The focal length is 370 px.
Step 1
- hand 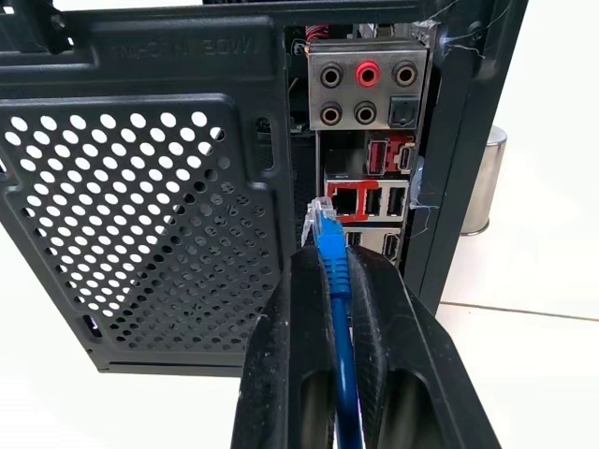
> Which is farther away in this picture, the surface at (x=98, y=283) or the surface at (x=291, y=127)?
It would be the surface at (x=98, y=283).
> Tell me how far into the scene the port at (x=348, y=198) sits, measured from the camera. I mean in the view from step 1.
That's 146 millimetres.
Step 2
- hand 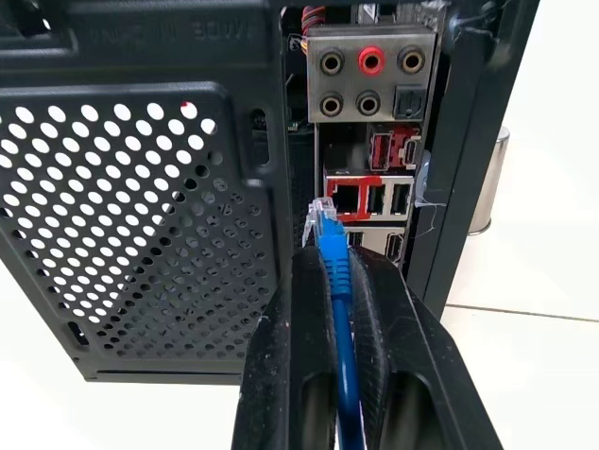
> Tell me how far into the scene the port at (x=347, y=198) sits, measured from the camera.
Looks like 140 millimetres.
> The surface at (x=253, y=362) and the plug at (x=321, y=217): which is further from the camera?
the plug at (x=321, y=217)
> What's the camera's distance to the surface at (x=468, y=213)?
Around 137 millimetres.
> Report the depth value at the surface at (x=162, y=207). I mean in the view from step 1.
It's roughly 145 millimetres from the lens.
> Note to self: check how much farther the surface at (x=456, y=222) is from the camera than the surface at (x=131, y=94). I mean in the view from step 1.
Close to 27 millimetres.
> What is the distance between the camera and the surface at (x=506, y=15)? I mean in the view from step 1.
I'd estimate 100 millimetres.
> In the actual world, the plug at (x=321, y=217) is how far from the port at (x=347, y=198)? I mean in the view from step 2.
About 32 millimetres apart.
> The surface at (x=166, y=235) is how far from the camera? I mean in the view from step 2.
Close to 144 millimetres.
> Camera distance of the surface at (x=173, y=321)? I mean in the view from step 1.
Its depth is about 190 millimetres.
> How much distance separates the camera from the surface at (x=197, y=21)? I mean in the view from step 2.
I'd estimate 99 millimetres.
